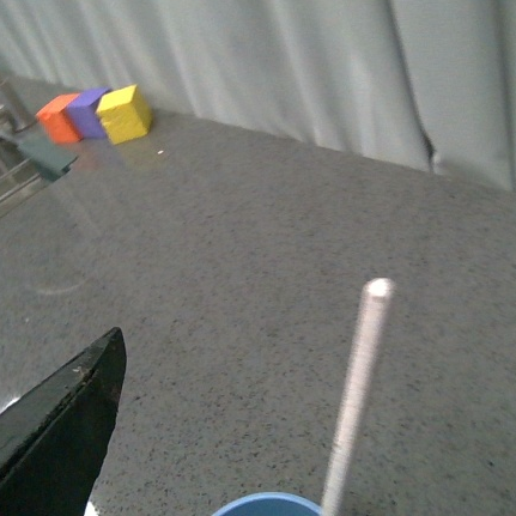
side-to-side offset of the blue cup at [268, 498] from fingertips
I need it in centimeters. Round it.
1cm left
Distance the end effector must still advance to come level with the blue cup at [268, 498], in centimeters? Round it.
4cm
